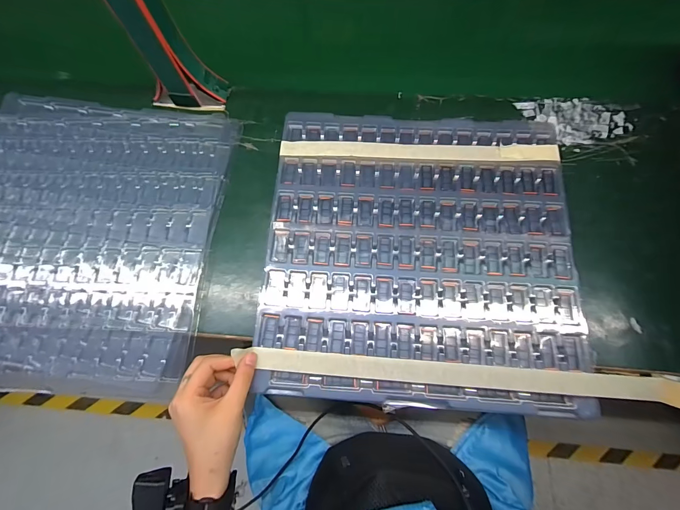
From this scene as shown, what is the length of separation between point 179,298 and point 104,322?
0.316ft

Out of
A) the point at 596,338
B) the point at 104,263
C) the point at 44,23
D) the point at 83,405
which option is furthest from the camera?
the point at 44,23

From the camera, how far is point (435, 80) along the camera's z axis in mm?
1358

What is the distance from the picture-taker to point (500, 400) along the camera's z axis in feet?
1.162

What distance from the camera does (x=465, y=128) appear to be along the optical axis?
46.2cm

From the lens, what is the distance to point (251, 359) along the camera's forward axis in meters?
0.364

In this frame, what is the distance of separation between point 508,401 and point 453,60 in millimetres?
1368

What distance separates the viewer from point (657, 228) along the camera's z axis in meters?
0.485

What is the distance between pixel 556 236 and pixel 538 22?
1009 millimetres

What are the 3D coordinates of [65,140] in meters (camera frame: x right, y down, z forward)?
(-0.417, -0.174, 0.478)

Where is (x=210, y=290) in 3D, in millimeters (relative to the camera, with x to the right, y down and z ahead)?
(-168, 46, 409)

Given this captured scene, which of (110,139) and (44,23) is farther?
(44,23)

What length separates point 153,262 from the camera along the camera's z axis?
1.365 feet

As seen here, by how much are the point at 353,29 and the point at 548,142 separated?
1.233 meters

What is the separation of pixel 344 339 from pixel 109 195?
38.8cm

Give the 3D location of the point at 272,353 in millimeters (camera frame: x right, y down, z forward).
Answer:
(-80, 117, 372)

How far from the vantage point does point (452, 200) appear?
43.0 cm

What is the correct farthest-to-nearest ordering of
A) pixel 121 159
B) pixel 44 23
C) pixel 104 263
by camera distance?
pixel 44 23
pixel 121 159
pixel 104 263

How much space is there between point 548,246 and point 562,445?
946mm

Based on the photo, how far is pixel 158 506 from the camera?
29.3 centimetres

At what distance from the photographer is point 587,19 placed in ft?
2.938

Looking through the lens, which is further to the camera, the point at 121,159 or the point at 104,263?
the point at 121,159

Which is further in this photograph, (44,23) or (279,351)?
(44,23)
